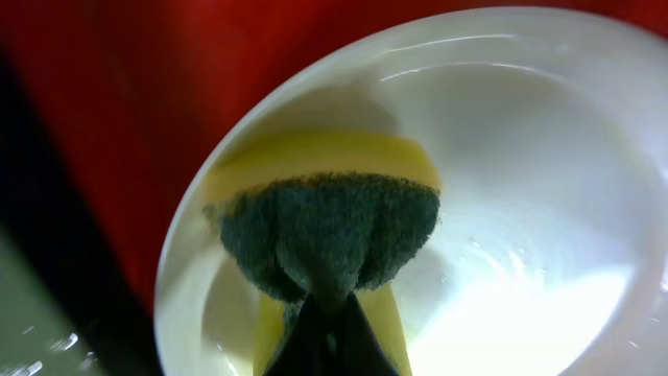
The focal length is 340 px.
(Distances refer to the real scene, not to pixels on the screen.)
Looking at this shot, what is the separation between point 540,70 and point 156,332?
141 mm

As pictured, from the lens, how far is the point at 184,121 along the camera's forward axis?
9.6cm

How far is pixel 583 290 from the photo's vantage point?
0.404 ft

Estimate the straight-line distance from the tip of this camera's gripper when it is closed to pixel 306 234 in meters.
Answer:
0.026

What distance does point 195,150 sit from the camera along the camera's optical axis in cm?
9.9

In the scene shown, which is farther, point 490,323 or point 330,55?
point 490,323

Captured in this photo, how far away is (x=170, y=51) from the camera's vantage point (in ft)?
0.292

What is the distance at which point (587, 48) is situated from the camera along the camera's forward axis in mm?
90

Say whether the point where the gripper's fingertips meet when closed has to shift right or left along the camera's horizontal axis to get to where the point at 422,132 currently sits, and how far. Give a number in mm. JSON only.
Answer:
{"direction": "right", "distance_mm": 26}

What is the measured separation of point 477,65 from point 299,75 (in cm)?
4.8

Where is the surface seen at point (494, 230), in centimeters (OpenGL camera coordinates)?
(5.2, -1.3, -11.0)

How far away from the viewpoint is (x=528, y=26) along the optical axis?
3.45 inches

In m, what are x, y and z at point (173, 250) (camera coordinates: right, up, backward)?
(-0.049, -0.018, -0.101)

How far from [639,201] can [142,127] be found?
6.19 inches

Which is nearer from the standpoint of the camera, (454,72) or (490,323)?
(454,72)

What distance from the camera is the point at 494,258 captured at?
114 mm

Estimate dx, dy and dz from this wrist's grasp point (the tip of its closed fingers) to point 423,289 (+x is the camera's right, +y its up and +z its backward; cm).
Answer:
(3.1, -0.1, -2.2)

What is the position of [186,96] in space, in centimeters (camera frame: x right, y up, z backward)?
(-4.1, 2.6, -9.4)

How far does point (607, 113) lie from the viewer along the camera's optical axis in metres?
0.098

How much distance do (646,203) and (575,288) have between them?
37mm

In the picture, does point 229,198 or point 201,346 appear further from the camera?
point 201,346

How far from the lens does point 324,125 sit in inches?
3.70

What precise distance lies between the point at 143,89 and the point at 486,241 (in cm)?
11.3

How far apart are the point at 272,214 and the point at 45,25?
2.91 inches

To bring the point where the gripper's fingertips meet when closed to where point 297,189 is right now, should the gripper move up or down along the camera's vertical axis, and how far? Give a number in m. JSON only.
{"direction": "up", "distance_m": 0.034}
